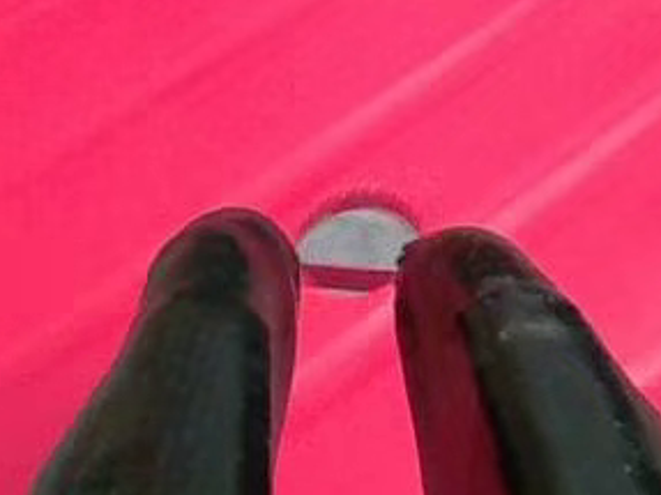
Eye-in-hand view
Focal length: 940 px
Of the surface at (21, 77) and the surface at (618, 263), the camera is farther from the surface at (21, 77).
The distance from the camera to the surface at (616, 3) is 28.5 centimeters.
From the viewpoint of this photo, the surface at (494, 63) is 27.4 centimeters away.
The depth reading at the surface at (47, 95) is 27.3 centimeters.
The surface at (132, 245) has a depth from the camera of 24.6 centimeters.
